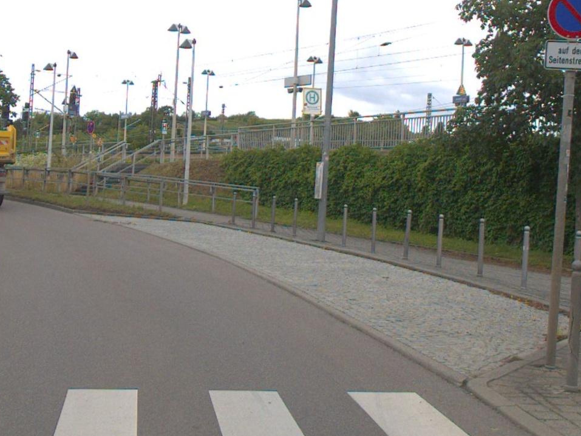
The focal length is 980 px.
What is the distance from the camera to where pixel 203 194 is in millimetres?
37904

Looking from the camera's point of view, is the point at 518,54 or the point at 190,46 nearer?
the point at 518,54

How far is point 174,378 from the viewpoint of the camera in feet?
24.2

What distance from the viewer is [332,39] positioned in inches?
920

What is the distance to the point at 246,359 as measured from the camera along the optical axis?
8234mm

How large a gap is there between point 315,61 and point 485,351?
57182mm

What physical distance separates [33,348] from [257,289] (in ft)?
16.7

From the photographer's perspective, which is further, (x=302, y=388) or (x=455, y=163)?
(x=455, y=163)

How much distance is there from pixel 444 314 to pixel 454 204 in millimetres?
19427

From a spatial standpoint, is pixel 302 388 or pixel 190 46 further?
pixel 190 46

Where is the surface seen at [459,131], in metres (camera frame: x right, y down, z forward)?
(4.45, -2.18, 26.09)

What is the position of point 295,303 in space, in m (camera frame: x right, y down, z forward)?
(0.06, 0.98, 11.96)

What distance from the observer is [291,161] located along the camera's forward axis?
36.3m

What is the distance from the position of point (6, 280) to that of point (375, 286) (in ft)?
16.8

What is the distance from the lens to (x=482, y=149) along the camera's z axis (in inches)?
1020

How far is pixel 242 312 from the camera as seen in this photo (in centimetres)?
1112

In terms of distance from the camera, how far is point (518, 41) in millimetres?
24573

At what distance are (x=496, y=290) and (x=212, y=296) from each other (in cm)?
421

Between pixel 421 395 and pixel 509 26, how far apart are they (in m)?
21.2

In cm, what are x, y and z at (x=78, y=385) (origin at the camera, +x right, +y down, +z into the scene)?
(-154, 117, 713)

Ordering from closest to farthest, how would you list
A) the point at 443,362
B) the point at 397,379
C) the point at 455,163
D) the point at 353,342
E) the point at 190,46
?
the point at 397,379, the point at 443,362, the point at 353,342, the point at 455,163, the point at 190,46

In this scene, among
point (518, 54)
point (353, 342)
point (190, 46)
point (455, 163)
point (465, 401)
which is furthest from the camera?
point (190, 46)

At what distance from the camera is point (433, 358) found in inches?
327
